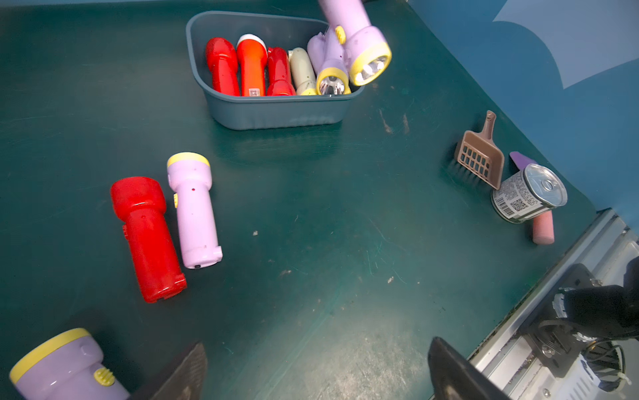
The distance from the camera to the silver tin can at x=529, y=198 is 33.8 cm.
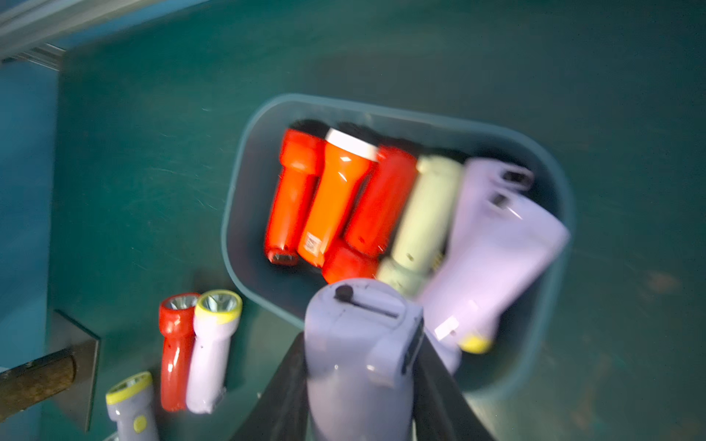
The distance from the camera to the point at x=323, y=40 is 26.5 cm.
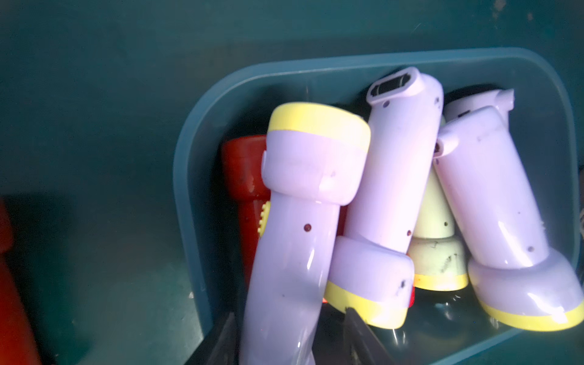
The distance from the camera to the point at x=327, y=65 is 10.0 cm.
